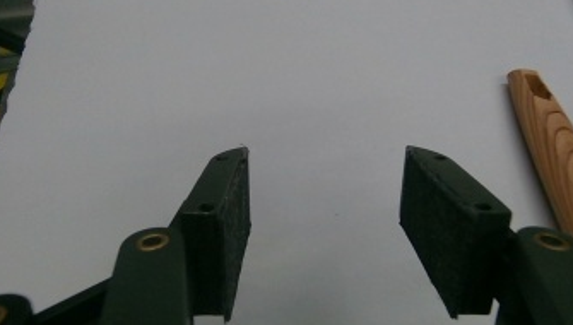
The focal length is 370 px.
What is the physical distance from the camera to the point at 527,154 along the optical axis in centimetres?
17.9

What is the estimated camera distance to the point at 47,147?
0.561ft

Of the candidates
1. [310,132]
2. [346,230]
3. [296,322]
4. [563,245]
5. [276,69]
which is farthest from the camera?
[276,69]

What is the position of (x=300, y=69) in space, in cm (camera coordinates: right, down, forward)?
(0.8, -5.3, 21.0)

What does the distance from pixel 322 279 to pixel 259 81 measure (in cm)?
11.2

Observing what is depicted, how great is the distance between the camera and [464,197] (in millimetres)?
75

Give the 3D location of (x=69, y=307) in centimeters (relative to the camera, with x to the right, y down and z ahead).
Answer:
(-3.7, 2.5, 6.3)

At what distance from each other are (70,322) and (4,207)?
12.0 centimetres

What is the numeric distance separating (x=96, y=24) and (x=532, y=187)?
258mm

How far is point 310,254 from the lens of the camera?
14.6 centimetres

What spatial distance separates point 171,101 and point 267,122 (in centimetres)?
5.2

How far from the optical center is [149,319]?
0.052 m

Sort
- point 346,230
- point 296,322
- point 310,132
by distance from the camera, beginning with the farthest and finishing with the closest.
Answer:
point 310,132 → point 346,230 → point 296,322

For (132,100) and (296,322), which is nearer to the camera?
(296,322)

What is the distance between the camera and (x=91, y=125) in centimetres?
18.0

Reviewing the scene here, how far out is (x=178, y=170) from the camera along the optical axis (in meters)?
0.166

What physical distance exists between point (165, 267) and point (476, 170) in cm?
15.6

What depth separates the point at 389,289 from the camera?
0.138 m

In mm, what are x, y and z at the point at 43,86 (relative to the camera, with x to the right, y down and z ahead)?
(-129, -41, 195)

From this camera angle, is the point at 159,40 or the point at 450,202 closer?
the point at 450,202

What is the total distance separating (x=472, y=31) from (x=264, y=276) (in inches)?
8.14

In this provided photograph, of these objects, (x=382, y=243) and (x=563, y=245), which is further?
(x=382, y=243)

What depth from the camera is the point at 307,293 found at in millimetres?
136
